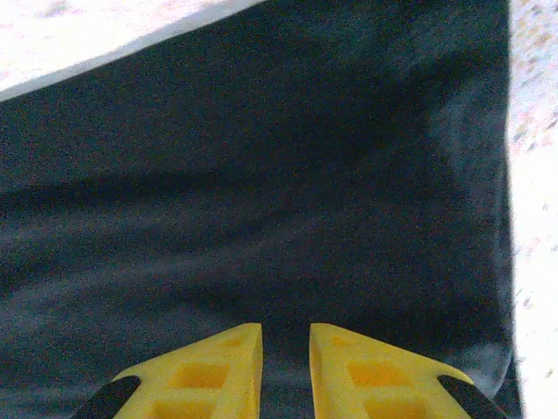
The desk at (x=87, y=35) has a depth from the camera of 125 mm.
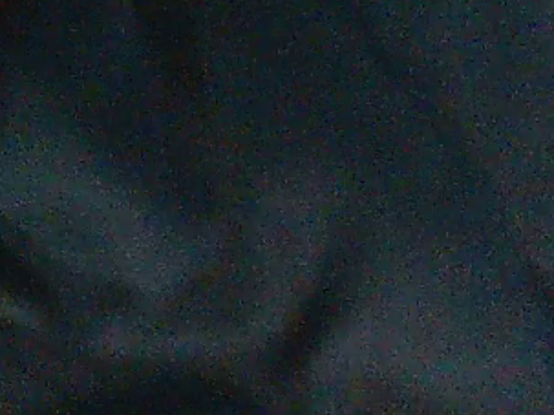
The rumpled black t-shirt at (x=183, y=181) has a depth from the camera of 161 mm.
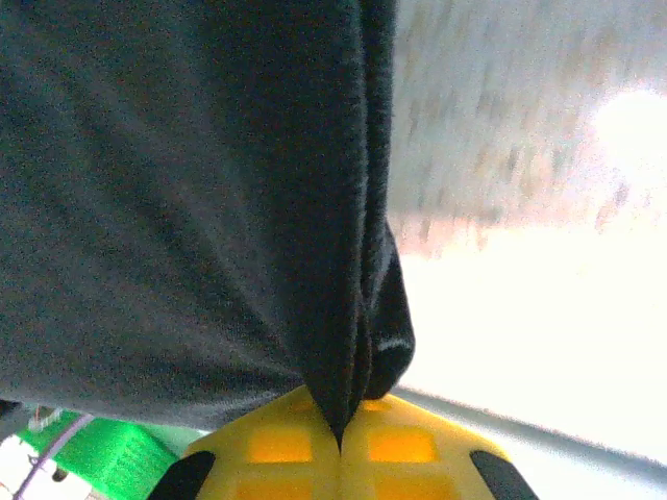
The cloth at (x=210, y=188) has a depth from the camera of 110 mm.
